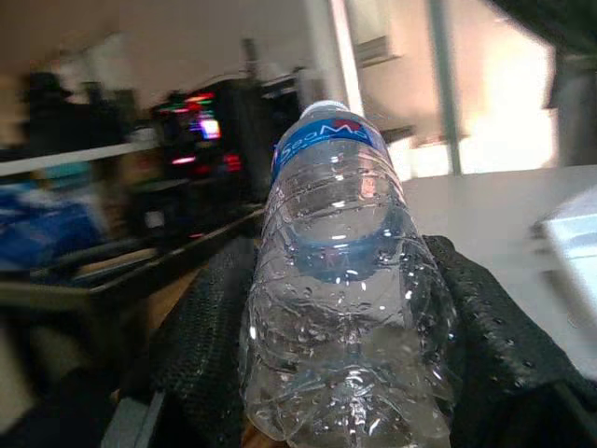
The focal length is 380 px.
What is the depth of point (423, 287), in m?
0.072
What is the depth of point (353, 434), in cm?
6.9
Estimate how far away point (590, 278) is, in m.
0.313
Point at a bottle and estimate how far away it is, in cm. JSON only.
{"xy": [349, 336], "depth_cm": 7.1}
